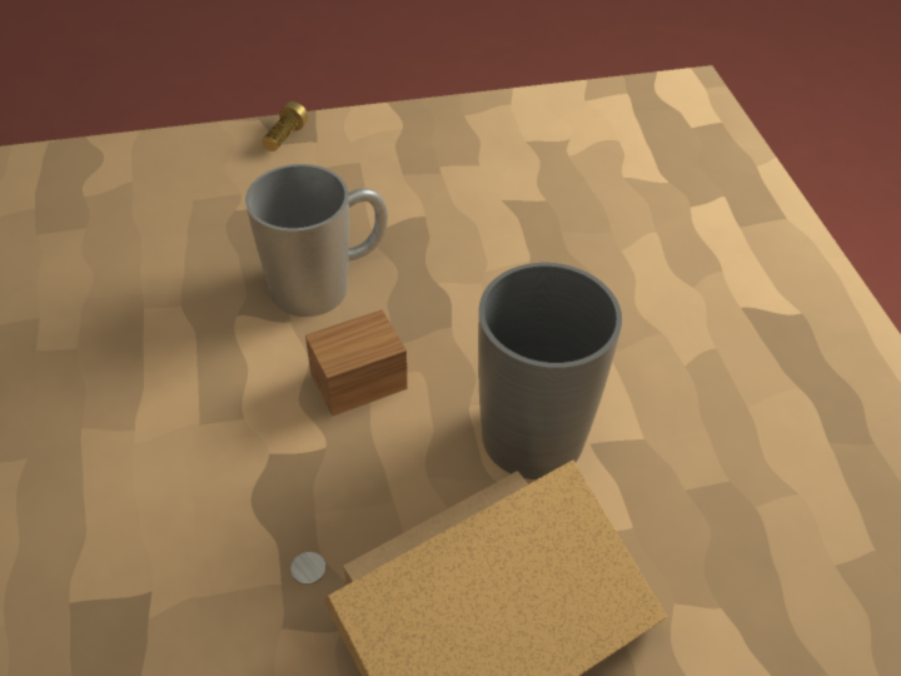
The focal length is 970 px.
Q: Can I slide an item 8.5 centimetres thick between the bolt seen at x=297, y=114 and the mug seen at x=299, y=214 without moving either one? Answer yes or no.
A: Yes.
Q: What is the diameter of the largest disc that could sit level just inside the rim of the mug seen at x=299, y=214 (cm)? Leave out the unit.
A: 6.8
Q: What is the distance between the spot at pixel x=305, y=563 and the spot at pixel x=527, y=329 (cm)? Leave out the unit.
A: 20.6
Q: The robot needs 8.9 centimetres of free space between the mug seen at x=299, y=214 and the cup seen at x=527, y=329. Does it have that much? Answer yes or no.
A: Yes.
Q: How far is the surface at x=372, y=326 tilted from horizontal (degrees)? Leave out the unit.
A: 0
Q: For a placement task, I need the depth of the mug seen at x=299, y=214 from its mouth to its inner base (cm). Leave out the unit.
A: 8.9
